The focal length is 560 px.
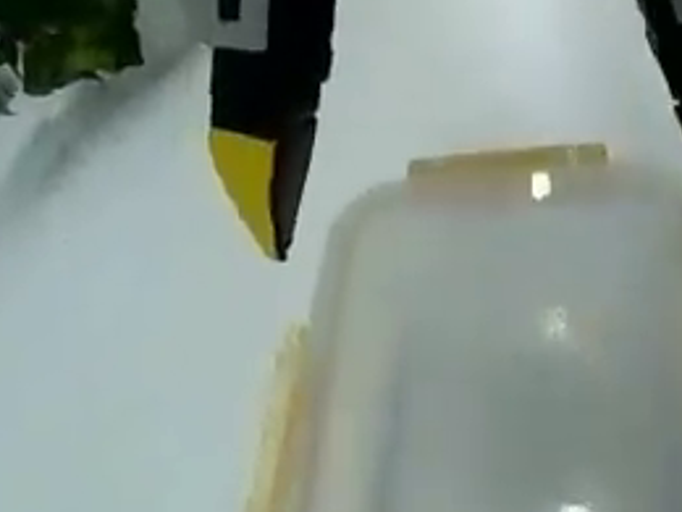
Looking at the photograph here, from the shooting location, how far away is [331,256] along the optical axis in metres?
0.270

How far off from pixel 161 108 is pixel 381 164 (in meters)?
0.297

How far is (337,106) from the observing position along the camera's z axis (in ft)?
1.195

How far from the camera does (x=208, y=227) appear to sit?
1.095 ft

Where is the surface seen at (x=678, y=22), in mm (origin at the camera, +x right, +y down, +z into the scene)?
(61, -51, 91)

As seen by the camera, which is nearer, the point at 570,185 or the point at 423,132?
the point at 570,185

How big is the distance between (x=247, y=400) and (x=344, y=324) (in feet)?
0.177

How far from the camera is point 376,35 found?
0.421 metres

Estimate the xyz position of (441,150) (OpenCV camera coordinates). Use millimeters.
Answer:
(50, -56, 291)

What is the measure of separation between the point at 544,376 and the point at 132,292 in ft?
0.819

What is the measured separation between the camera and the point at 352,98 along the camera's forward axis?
363 mm

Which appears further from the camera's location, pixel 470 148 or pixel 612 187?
pixel 470 148

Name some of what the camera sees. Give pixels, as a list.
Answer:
- white worktop (35, 442)
- clear container (507, 497)

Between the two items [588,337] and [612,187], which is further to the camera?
[612,187]

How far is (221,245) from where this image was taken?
0.316 m

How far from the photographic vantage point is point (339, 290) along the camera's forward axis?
25.4cm

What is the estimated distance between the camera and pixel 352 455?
199 mm

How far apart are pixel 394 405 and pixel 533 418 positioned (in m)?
0.054
